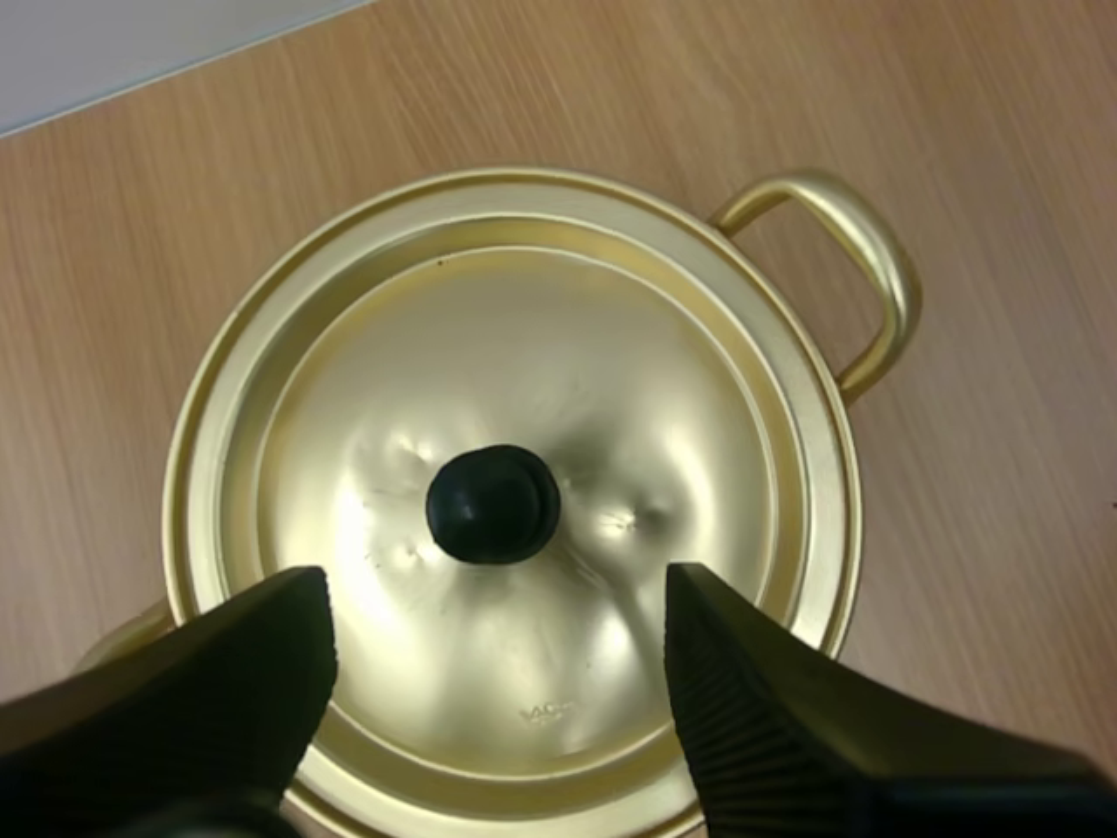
[request] The black knob: how wide?
[reply] Best guess: 30 mm.
[request] Estimate the camera's range to the black knob.
[reply] About 138 mm.
